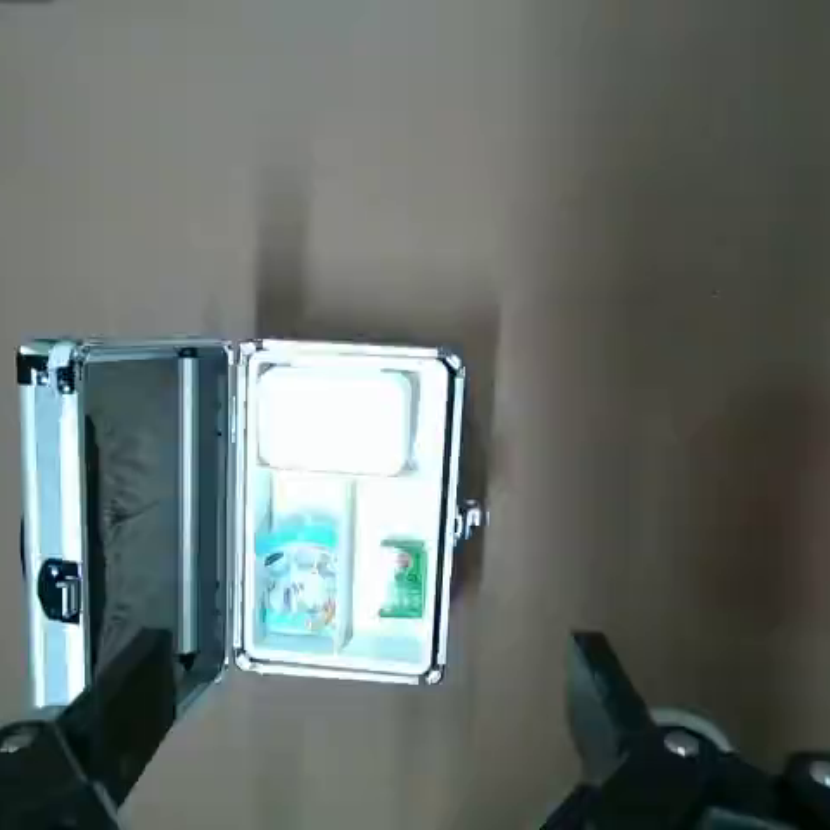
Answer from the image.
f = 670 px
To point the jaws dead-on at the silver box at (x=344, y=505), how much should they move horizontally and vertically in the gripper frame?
0.048 meters left; 0.056 meters down
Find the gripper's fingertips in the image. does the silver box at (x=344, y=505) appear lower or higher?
higher
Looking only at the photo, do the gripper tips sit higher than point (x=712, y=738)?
yep
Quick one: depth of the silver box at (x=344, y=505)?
0.512 meters
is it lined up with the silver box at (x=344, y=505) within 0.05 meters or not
nope
